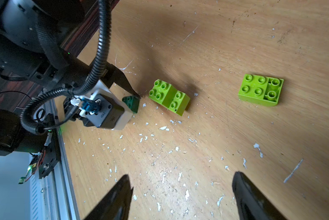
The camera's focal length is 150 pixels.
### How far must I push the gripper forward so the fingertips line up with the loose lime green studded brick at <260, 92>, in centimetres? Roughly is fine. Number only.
11

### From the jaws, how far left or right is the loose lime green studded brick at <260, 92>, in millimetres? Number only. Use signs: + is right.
+104

